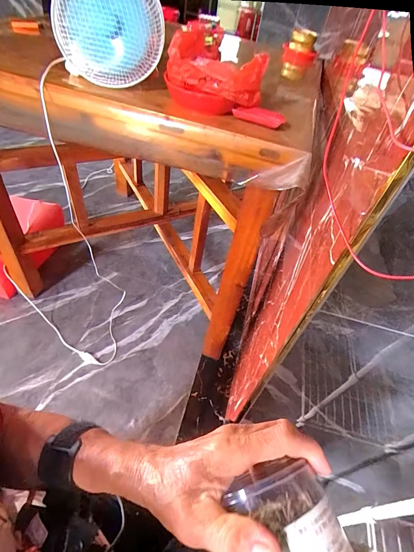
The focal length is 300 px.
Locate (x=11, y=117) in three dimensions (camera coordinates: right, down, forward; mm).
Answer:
(-503, -409, 776)

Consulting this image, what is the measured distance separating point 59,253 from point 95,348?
19.97 inches

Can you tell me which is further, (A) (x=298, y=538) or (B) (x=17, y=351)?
(B) (x=17, y=351)

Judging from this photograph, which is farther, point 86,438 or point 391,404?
point 391,404

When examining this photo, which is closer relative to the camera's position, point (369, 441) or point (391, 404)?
point (391, 404)

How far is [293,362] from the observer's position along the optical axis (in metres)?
0.545

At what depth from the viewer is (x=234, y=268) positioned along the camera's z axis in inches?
33.70

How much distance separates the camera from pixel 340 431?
0.681 meters

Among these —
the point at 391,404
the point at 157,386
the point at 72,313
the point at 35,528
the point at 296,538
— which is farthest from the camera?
the point at 72,313

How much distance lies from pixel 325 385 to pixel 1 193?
4.130 feet

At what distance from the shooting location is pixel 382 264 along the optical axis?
34.8 cm

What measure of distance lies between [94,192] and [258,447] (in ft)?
6.720

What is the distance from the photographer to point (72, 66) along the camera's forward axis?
0.743 meters

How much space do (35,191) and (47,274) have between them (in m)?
1.015

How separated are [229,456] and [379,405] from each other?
493mm

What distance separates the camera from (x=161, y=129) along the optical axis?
646 mm

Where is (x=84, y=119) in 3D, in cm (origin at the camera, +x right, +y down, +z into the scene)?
(-29.5, -37.6, 72.2)

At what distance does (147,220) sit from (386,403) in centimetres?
111.5

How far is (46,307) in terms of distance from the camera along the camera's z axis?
52.62 inches

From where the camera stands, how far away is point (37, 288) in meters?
1.497

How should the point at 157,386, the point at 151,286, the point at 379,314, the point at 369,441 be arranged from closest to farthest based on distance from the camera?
the point at 379,314 < the point at 369,441 < the point at 157,386 < the point at 151,286

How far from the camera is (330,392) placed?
575 mm

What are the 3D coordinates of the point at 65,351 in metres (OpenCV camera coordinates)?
(-0.567, 0.301, 1.203)
